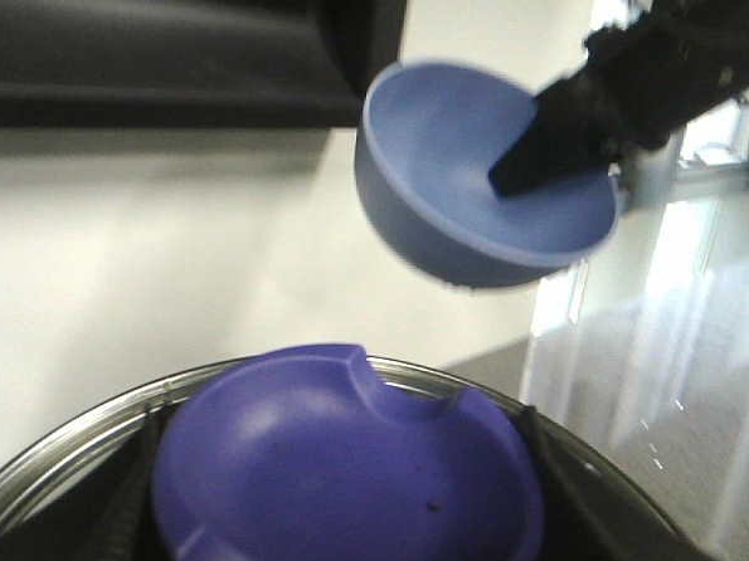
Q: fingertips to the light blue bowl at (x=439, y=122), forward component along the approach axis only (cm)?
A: ~27.4 cm.
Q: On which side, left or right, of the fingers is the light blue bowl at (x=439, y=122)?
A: Right.
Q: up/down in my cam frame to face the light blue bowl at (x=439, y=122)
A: Up.
